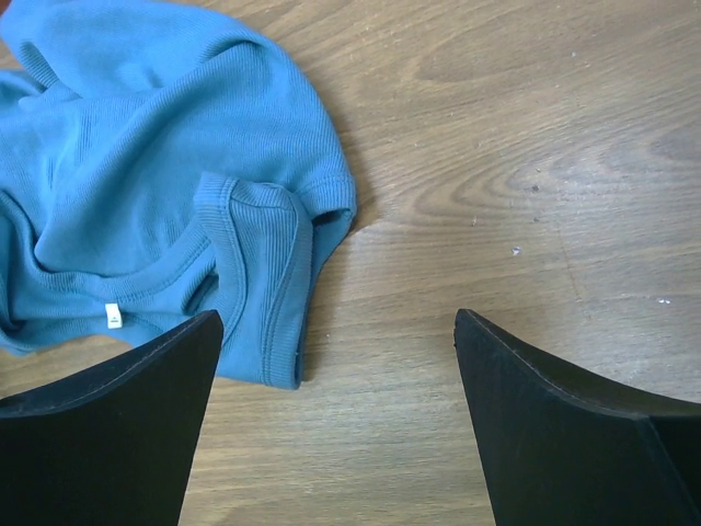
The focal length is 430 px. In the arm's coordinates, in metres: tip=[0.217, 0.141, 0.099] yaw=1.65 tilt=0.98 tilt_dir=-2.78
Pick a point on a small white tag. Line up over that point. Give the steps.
Small white tag: pixel (113, 309)
Spot straight below the gripper: (403, 309)
Offset right in the image ≈ -0.192 m
Offset up in the image ≈ -0.001 m
Image right, in the arm's axes = (cos(yaw), sin(yaw)) = (cos(1.65), sin(1.65)) = (-0.079, 0.997)
Image up, in the arm's axes = (-sin(yaw), cos(yaw)) = (-0.997, -0.079)
Move = offset right · image right + offset up · image up = -0.192 · (-0.079, 0.997) + (-0.001) · (-0.997, -0.079) = (0.016, -0.191) m
Target = tip + move = (0.217, 0.141) + (0.016, -0.191) = (0.233, -0.050) m
Length of the move = √(0.016² + (-0.191)²) = 0.192 m
Lined up before moving (within 0.02 m)? 0.192 ≥ 0.02, so no
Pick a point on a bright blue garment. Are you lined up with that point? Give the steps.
Bright blue garment: pixel (176, 181)
Spot straight below the gripper: (403, 309)
Offset right in the image ≈ -0.133 m
Offset up in the image ≈ 0.078 m
Image right, in the arm's axes = (cos(yaw), sin(yaw)) = (cos(1.65), sin(1.65)) = (-0.079, 0.997)
Image up, in the arm's axes = (-sin(yaw), cos(yaw)) = (-0.997, -0.079)
Move = offset right · image right + offset up · image up = -0.133 · (-0.079, 0.997) + 0.078 · (-0.997, -0.079) = (-0.067, -0.139) m
Target = tip + move = (0.217, 0.141) + (-0.067, -0.139) = (0.150, 0.002) m
Length of the move = √((-0.067)² + (-0.139)²) = 0.154 m
Lined up (within 0.02 m)? 0.154 ≥ 0.02, so no
